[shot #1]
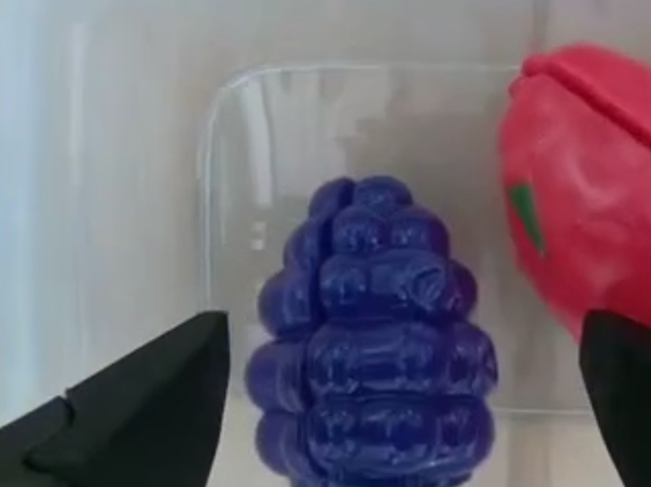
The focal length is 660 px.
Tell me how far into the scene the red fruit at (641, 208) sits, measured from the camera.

4 inches

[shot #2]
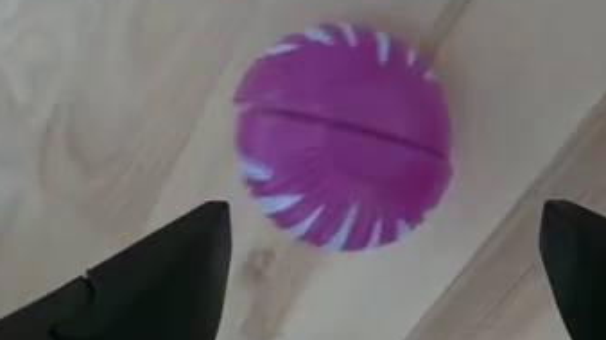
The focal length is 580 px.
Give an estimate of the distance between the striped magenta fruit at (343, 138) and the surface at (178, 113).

3 inches

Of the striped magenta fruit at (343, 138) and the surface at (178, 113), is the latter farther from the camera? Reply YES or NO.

YES

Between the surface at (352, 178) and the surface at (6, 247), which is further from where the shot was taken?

The surface at (6, 247)

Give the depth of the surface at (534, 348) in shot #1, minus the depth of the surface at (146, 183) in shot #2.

-2 inches

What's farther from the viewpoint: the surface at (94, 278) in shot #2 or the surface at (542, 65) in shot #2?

The surface at (542, 65) in shot #2

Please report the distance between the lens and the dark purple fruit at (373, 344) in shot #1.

5 inches

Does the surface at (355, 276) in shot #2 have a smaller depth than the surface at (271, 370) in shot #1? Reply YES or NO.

NO

